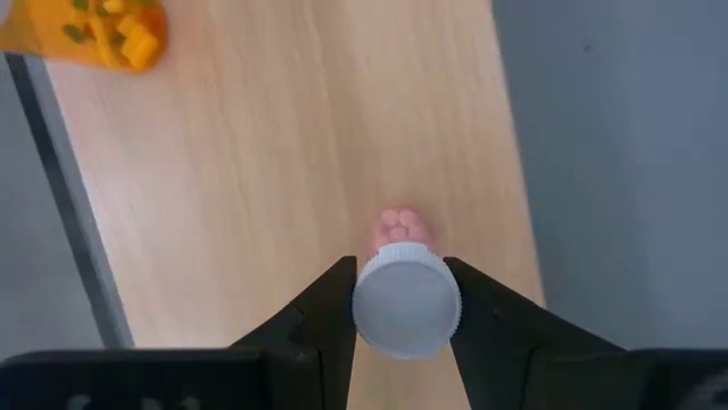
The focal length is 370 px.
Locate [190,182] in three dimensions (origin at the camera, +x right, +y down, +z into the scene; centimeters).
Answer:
(-7.9, -1.2, 16.4)

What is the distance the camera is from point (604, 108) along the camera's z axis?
166mm

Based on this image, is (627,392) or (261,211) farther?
(261,211)

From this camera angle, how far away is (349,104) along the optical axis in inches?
5.71

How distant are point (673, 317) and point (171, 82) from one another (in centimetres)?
25.4

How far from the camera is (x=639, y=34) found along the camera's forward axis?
0.159 m

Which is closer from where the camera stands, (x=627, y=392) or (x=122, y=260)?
(x=627, y=392)

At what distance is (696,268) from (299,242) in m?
0.181

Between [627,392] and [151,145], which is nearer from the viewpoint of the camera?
[627,392]

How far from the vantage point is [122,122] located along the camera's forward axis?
167mm

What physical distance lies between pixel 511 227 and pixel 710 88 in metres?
0.111

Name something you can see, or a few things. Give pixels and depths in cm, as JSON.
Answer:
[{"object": "pink bottle", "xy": [406, 298], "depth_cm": 8.4}]

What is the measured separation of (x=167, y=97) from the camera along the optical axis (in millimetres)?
160

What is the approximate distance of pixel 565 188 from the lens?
6.87 inches

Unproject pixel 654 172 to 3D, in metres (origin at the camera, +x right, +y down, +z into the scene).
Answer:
(0.131, -0.017, 0.166)

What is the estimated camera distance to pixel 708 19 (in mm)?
153

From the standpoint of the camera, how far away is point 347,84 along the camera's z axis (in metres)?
0.144

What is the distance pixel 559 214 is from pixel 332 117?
0.384 feet
